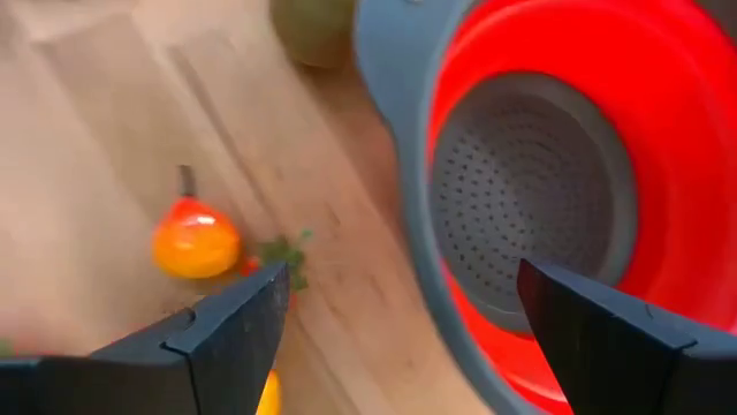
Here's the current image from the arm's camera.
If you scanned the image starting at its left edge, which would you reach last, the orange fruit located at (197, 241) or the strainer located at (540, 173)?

the strainer

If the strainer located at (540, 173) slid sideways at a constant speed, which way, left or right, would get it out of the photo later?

left

